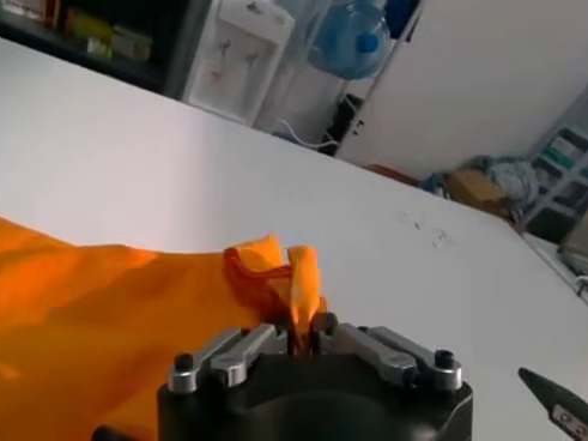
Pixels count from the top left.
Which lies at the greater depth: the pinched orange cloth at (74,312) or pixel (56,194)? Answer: pixel (56,194)
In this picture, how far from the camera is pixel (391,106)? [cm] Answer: 212.5 centimetres
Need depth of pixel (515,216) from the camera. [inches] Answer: 97.3 inches
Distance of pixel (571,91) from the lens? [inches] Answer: 90.3 inches
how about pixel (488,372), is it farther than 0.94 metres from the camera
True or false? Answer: false
